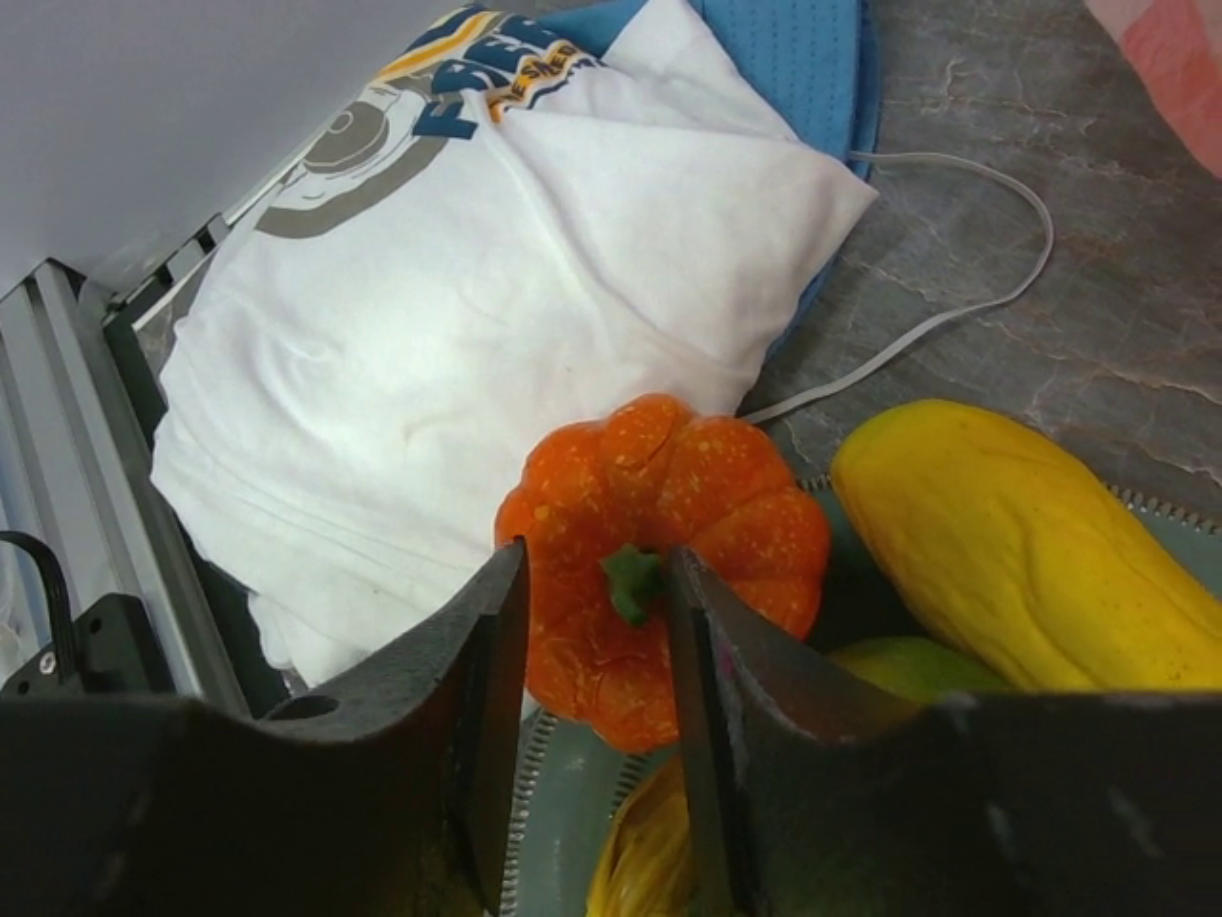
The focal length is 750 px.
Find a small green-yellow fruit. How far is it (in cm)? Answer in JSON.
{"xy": [917, 669], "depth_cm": 14.2}
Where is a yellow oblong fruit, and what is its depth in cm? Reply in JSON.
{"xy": [1022, 554], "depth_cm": 14.1}
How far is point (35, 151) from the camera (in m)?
0.36
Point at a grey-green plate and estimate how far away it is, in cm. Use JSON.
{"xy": [558, 774], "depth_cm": 20.1}
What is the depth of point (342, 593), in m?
0.23
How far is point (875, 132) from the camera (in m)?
0.25
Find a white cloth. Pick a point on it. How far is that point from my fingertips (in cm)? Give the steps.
Where the fingertips would meet: pixel (598, 564), depth: about 14.9 cm
White cloth: pixel (516, 325), depth: about 21.9 cm
Forward = object depth - fingertip depth = 21.9 - 14.9 = 7.0 cm
Right of the fingertips: about -2.5 cm
Down from the fingertips: about -6.0 cm
Distance = sqrt(forward^2 + right^2 + down^2) = sqrt(7.0^2 + (-2.5)^2 + (-6.0)^2) = 9.6 cm
